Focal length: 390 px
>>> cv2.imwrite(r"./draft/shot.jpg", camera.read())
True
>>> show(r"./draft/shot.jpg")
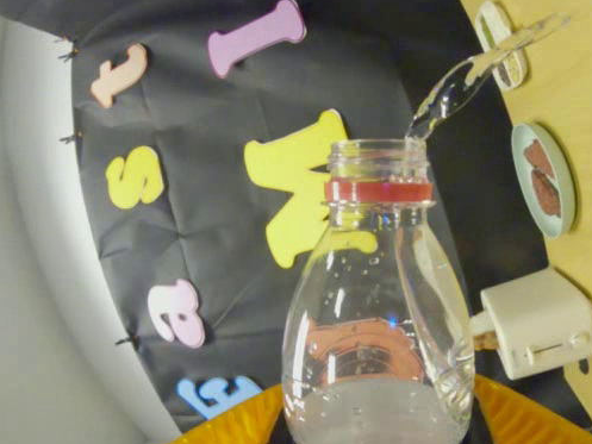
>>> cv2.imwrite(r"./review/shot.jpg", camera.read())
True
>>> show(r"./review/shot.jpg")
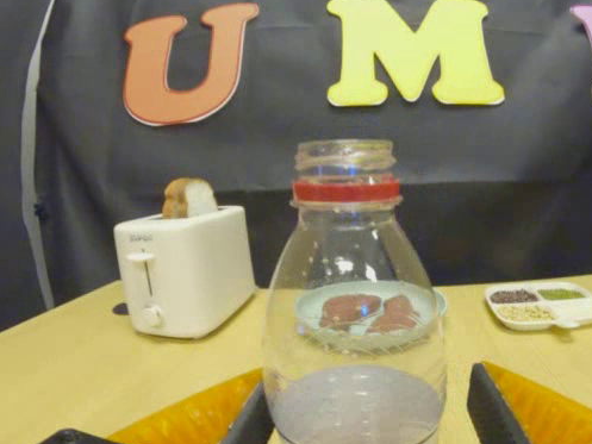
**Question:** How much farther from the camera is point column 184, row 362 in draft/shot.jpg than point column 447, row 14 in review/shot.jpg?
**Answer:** 0.57 m.

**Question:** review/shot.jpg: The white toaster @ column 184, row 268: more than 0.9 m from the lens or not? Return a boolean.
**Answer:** False

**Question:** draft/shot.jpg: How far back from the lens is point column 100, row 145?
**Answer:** 1.25 m.

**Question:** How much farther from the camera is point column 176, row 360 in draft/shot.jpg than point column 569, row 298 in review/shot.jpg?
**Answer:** 0.81 m.

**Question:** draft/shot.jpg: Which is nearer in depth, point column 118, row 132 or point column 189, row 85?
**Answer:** Point column 189, row 85.

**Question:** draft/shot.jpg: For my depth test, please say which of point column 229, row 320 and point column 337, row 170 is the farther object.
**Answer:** Point column 229, row 320.

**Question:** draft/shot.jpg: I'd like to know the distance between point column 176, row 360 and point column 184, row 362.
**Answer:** 0.03 m.

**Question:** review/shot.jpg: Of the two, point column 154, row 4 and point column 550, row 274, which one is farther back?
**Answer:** Point column 154, row 4.

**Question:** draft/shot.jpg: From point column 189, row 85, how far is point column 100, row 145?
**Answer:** 0.46 m.

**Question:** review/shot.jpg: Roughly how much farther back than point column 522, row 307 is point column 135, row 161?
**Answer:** 0.35 m.

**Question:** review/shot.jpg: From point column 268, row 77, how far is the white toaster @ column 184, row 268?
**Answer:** 0.48 m.

